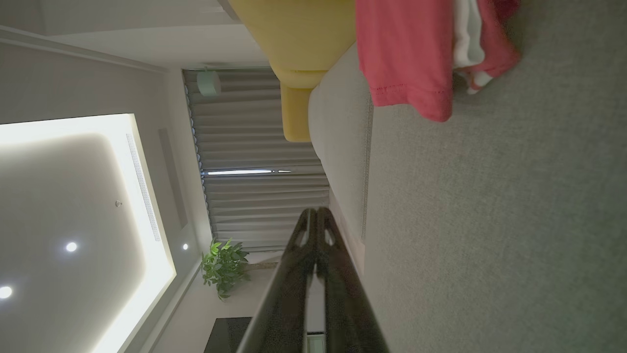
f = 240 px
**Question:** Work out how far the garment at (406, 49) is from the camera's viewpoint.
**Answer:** 16.7 centimetres.

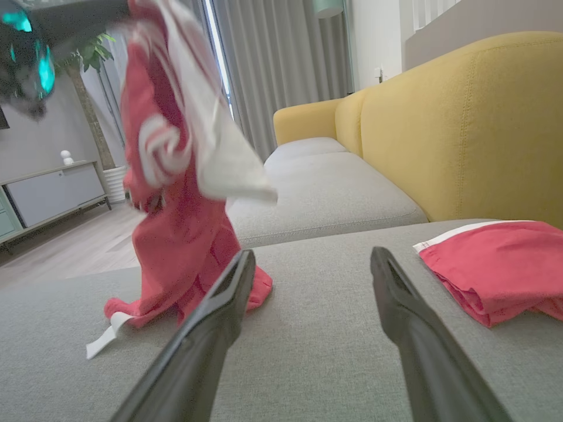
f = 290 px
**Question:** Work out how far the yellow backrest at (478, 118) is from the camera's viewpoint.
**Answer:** 52.6 centimetres.

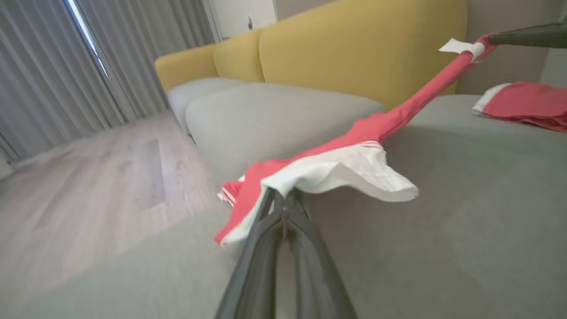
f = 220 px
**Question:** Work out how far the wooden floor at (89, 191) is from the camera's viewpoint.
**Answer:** 134.3 centimetres.

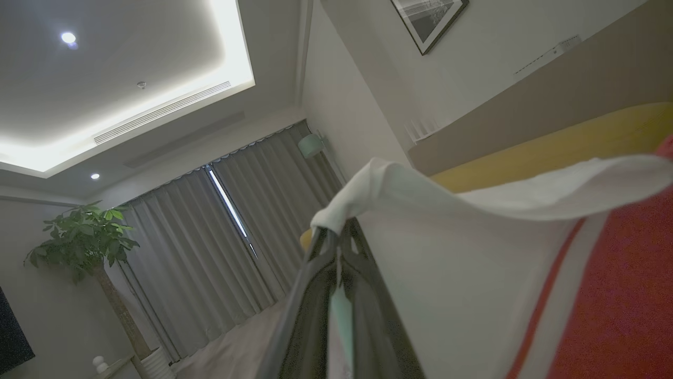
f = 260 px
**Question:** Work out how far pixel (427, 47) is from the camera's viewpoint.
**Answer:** 150.9 centimetres.

